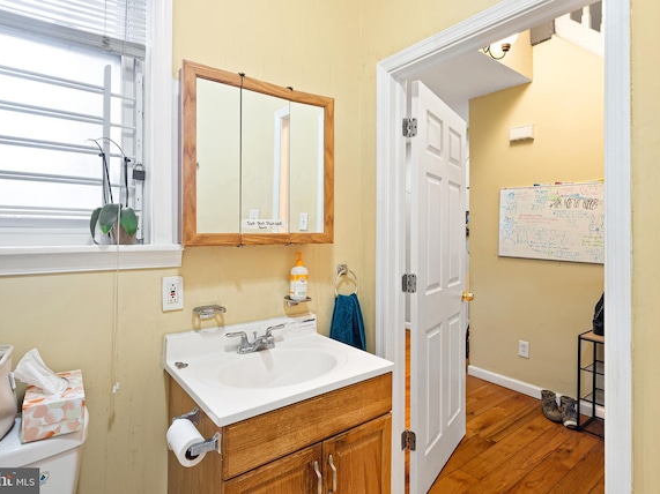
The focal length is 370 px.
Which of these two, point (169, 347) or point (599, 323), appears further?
point (599, 323)

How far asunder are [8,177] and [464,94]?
10.1 feet

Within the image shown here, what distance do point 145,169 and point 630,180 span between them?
153cm

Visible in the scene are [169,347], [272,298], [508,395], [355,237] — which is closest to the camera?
[169,347]

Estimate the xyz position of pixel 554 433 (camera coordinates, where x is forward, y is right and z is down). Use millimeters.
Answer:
(2377, 1451, 1208)

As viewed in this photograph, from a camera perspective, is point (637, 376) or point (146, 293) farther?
point (146, 293)

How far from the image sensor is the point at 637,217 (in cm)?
102

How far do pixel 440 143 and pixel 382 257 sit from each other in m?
0.72

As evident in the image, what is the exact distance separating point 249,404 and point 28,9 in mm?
1384

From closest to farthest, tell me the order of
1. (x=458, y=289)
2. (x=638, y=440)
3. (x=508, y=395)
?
(x=638, y=440)
(x=458, y=289)
(x=508, y=395)

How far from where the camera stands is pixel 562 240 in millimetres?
2657

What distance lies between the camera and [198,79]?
130 centimetres

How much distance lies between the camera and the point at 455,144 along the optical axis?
84.2 inches

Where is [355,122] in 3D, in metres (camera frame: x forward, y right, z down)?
(1.82, 0.13, -0.62)

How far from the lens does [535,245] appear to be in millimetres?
2811

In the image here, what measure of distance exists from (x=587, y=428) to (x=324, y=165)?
247 centimetres

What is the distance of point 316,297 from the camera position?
5.58 feet

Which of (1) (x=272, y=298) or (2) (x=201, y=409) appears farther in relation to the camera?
(1) (x=272, y=298)

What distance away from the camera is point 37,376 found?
96 cm

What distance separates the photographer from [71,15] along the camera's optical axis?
3.97 ft

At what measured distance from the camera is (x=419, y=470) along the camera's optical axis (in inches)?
69.2

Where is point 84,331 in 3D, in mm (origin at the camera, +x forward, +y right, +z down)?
(1154, -771, 268)

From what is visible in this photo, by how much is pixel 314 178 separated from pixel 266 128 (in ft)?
0.97
